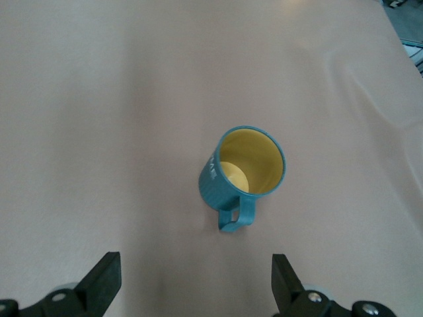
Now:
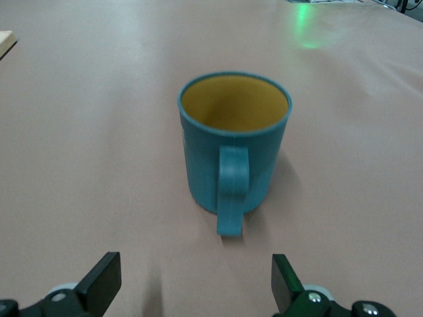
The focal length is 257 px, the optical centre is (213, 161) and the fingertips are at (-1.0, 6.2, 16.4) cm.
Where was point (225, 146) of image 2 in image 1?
[243, 197]
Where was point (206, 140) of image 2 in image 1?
[232, 190]
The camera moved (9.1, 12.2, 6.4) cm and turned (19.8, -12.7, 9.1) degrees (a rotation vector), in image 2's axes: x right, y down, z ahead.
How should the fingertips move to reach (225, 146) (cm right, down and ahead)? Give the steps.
Match in image 1: (243, 197)
Lens distortion: small
With the camera's turn undone = (243, 197) rotated by (-19.8, 12.7, -9.1) degrees = (326, 290)
Shift in y = 290 - 146 = 144 px
Pixels from centre = 290 - 161 = 129 px
Depth = (focal length * move down - pixels from centre * move ahead) / shift = (257 * 12.2 - 129 * 6.4) / 144 = (3135.4 - 825.6) / 144 = 2309.8 / 144 = 16.0 cm
Right of the camera = (x - centre x) * depth / focal length = (225 - 213) * 16.0 / 257 = 0.7 cm
Down from the camera = (y - centre y) * depth / focal length = (146 - 161) * 16.0 / 257 = -0.9 cm
From the fingertips = (right, down, depth) - fingertips = (0.7, -0.9, 16.0) - (-1.0, 6.2, 16.4) = (1.7, -7.1, -0.4) cm
If I closed now, would that point be between the fingertips? no
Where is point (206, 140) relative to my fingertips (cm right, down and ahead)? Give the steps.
Match in image 1: (232, 190)
Lens distortion: small
With the camera's turn undone = (232, 190) rotated by (-19.8, 12.7, -9.1) degrees = (310, 282)
Shift in y = 282 - 140 = 142 px
Pixels from centre = 282 - 161 = 121 px
Depth = (focal length * move down - pixels from centre * move ahead) / shift = (257 * 12.2 - 121 * 6.4) / 142 = (3135.4 - 774.4) / 142 = 2361 / 142 = 16.6 cm
Right of the camera = (x - centre x) * depth / focal length = (206 - 213) * 16.6 / 257 = -0.5 cm
Down from the camera = (y - centre y) * depth / focal length = (140 - 161) * 16.6 / 257 = -1.4 cm
From the fingertips = (right, down, depth) - fingertips = (-0.5, -1.4, 16.6) - (-1.0, 6.2, 16.4) = (0.5, -7.6, 0.2) cm
If I closed now, would that point be between the fingertips? no
